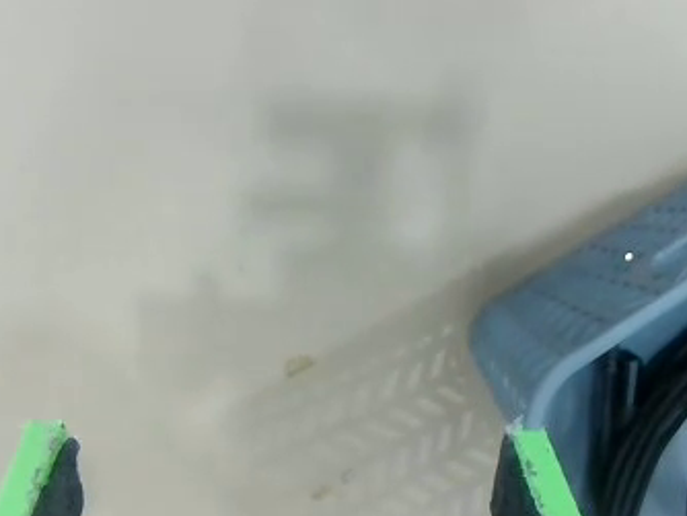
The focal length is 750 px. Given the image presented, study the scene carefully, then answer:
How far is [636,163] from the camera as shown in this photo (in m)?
0.311

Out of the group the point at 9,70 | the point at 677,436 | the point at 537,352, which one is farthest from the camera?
the point at 677,436

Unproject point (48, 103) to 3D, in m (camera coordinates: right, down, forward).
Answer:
(-0.126, -0.065, 0.297)

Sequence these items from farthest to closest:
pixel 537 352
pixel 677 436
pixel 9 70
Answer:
pixel 677 436, pixel 9 70, pixel 537 352

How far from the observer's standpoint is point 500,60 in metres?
0.303

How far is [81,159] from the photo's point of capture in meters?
0.300

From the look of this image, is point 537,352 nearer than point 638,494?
Yes

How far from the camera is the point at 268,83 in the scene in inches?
11.82

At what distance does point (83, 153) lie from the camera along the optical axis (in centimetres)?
30.0

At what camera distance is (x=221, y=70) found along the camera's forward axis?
0.299 m

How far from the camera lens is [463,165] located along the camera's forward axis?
307 millimetres

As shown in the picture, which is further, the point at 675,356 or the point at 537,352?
the point at 675,356

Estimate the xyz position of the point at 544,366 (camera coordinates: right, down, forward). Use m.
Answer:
(0.055, 0.030, 0.199)

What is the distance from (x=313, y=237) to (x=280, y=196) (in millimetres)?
22

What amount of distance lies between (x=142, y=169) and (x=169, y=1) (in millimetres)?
71

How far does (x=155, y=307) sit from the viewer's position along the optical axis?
1.012ft

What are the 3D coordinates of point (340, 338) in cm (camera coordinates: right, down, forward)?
(-0.1, 3.4, 31.3)

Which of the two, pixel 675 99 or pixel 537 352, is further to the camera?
pixel 675 99

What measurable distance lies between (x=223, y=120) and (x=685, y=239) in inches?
7.26

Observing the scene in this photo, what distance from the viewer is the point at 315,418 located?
12.47 inches

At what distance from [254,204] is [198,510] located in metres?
0.139

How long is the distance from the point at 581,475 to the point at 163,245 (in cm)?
21.0

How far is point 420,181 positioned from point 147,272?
0.394 ft
